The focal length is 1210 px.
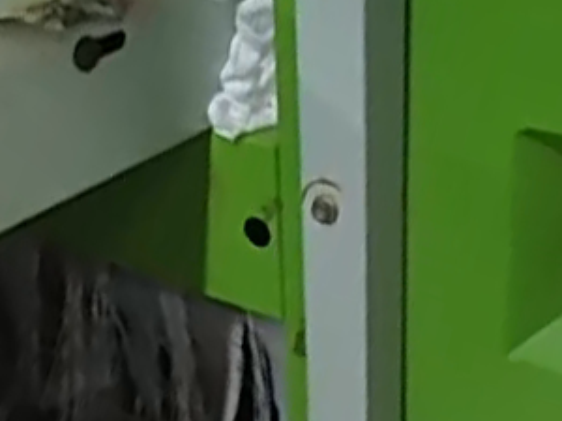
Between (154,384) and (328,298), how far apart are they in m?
0.196

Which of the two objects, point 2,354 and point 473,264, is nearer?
point 473,264

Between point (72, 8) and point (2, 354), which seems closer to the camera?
point (72, 8)

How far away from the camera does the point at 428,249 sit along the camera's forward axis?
0.489 metres

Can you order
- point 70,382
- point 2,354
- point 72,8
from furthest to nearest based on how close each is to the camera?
point 2,354, point 70,382, point 72,8

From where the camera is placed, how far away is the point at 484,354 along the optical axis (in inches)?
19.65

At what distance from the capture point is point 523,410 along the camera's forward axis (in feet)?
1.634

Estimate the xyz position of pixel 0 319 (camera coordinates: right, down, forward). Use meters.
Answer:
(-0.175, 0.068, 0.750)

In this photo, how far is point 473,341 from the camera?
1.635ft

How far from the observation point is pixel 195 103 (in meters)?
0.540

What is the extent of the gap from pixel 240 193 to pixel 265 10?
0.084 m

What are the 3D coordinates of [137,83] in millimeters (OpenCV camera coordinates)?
(-58, -52, 489)

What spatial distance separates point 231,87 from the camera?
530mm

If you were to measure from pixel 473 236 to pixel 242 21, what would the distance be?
0.137 metres

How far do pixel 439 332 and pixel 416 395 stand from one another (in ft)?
0.119

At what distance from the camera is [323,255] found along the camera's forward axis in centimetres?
49.0

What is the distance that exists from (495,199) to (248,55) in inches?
4.93

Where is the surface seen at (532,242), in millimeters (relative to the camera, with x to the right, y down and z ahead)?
(103, 13, 504)

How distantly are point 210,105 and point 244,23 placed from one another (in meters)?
0.041

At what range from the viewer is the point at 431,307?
19.61 inches

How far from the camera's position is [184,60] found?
20.67 inches

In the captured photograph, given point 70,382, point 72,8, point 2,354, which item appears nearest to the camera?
point 72,8
